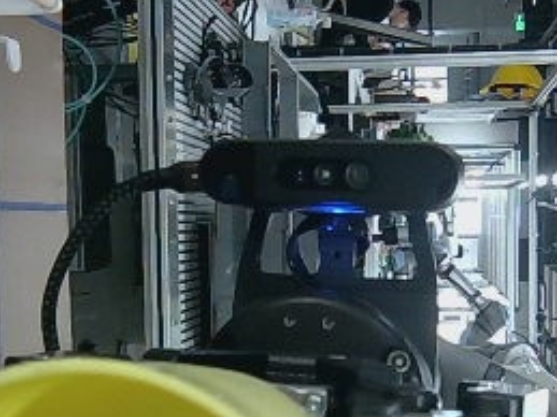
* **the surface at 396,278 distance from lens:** 0.313 metres.
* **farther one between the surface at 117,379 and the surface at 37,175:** The surface at 37,175.
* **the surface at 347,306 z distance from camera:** 0.297 metres.
